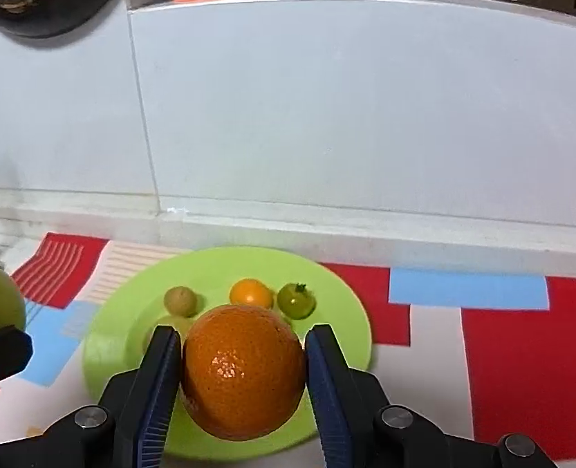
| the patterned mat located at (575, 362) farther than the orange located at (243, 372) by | 18.1 centimeters. |
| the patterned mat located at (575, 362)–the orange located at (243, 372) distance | 32.0 centimeters. |
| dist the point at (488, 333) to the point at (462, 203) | 11.7 centimeters. |
